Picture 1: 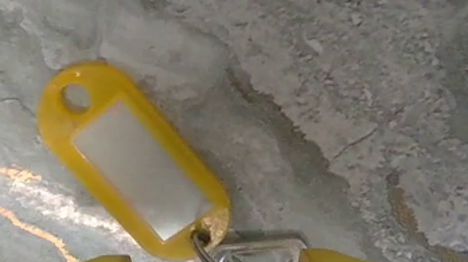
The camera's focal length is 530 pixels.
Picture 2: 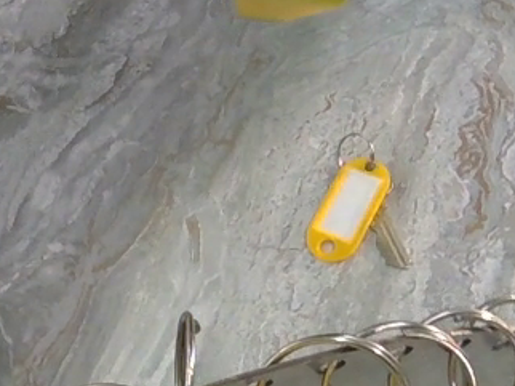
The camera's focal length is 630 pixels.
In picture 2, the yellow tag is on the right.
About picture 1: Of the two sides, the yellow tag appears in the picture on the left.
